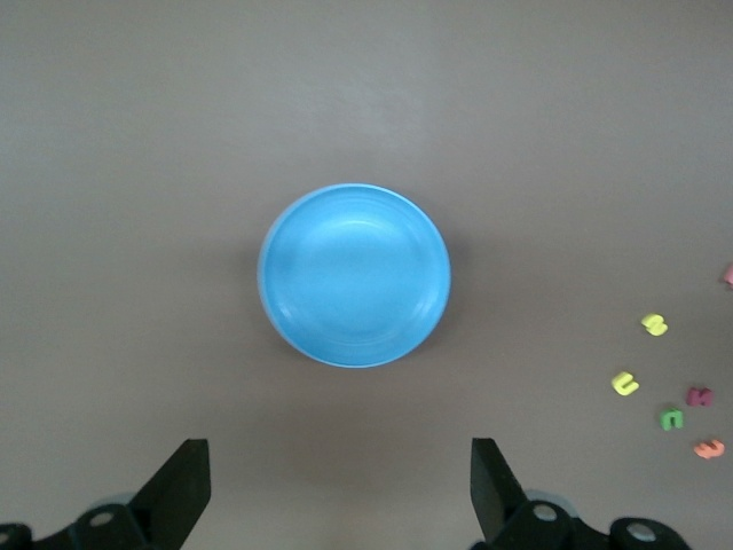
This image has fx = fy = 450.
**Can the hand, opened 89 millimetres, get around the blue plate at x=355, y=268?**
No

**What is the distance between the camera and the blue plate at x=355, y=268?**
48.2 centimetres

